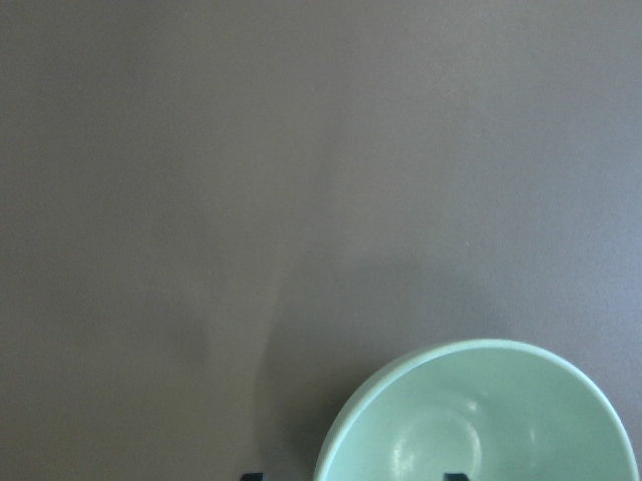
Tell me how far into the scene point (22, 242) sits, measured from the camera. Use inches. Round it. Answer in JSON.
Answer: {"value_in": 8}
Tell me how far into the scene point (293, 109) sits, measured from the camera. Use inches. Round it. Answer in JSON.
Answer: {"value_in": 9}
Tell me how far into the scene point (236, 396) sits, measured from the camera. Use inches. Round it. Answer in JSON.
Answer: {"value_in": 9}
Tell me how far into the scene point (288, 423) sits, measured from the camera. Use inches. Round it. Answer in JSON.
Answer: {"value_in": 9}
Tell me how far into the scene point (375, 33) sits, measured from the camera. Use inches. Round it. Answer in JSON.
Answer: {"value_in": 9}
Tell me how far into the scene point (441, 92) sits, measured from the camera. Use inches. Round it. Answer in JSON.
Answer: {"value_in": 9}
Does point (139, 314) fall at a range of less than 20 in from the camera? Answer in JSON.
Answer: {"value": true}
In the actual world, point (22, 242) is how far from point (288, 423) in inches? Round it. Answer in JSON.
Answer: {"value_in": 6}
